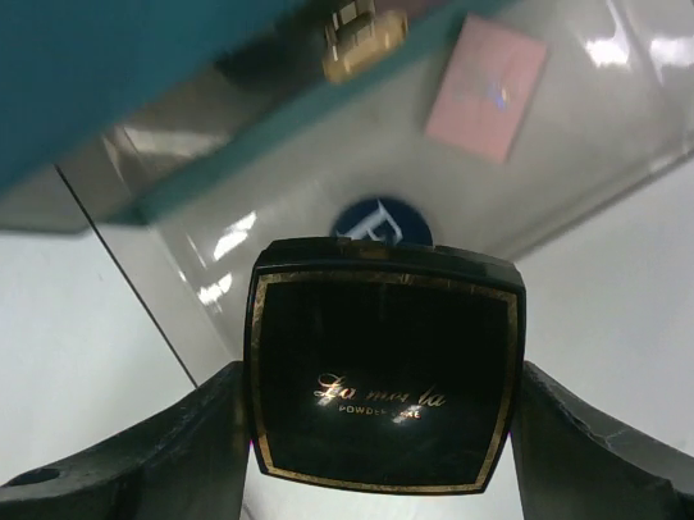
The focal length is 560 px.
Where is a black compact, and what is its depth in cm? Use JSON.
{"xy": [384, 347], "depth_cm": 12.5}
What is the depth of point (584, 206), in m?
0.35
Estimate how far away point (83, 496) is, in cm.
6.1
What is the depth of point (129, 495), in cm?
7.1
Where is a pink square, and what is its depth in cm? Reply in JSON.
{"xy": [485, 105], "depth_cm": 33.0}
